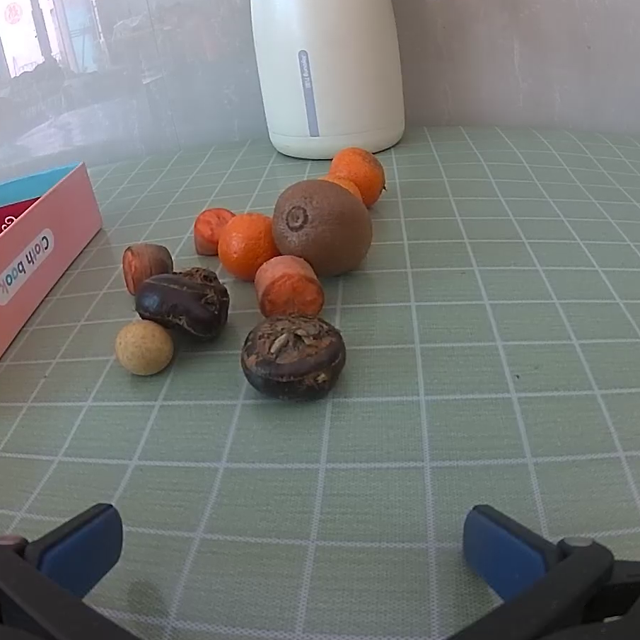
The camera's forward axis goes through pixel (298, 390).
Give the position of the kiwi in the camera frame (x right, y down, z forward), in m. 0.012, -0.076, 0.239
